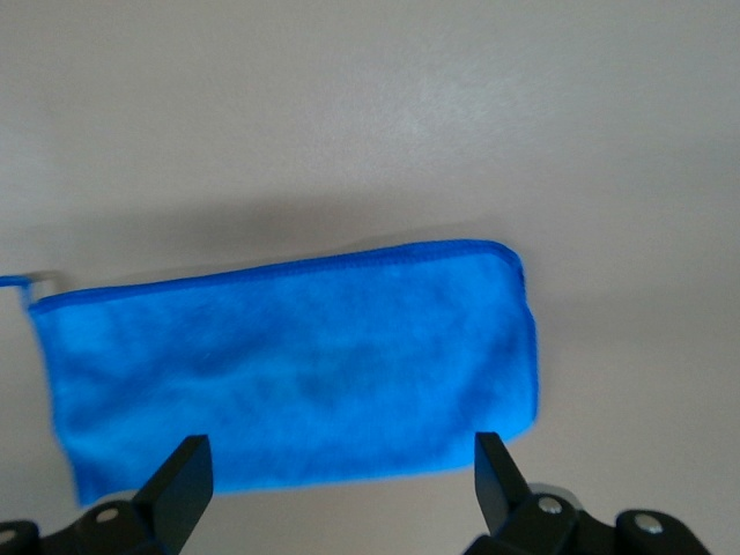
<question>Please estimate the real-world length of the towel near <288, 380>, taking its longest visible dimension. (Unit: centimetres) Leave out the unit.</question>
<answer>30.2</answer>
